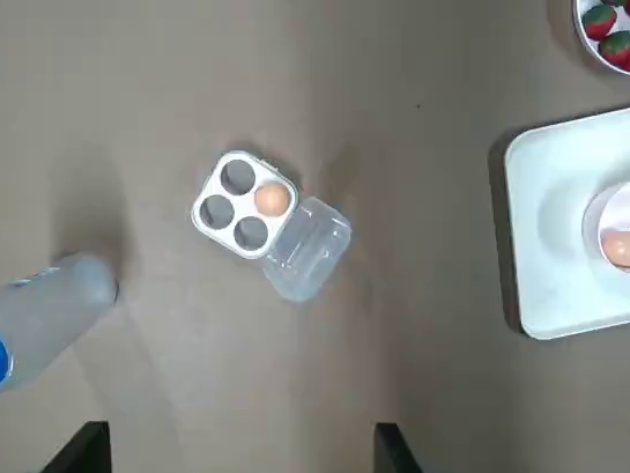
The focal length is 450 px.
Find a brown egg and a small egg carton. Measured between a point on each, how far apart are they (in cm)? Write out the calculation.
Brown egg: at (273, 196), depth ≈ 49.5 cm
Small egg carton: at (224, 213), depth ≈ 53.9 cm
Difference across the image ≈ 5.9 cm
Depth difference = 53.9 − 49.5 = 4.4 cm
Straight-line distance = √(difference across the image² + depth difference²) = √(5.9² + 4.4²) = 7.4 cm
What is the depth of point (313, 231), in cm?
50.7
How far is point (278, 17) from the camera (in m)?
0.505
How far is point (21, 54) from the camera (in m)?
0.511
